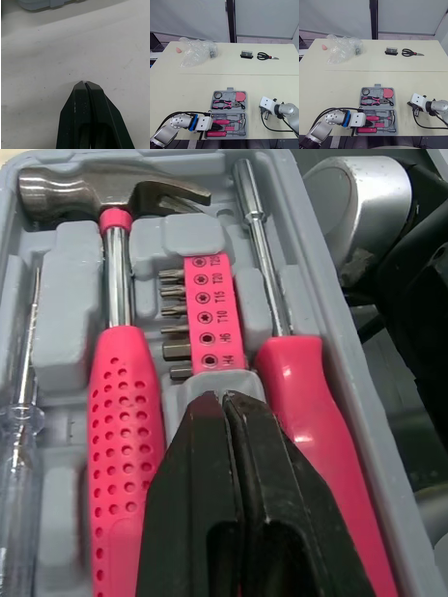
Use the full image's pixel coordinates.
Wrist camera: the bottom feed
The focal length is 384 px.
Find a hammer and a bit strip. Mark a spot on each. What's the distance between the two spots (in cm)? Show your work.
Hammer: at (121, 424), depth ≈ 9.8 cm
Bit strip: at (202, 311), depth ≈ 11.7 cm
Gap in the image plane ≈ 3.8 cm
Depth gap = 11.7 - 9.8 = 1.9 cm
Distance = √(gap in the image plane² + depth gap²) = √(3.8² + 1.9²) = 4.2 cm
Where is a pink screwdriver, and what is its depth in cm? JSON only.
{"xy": [303, 395], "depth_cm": 10.3}
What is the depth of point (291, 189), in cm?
14.2
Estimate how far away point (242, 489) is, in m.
0.063
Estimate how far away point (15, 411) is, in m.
0.105
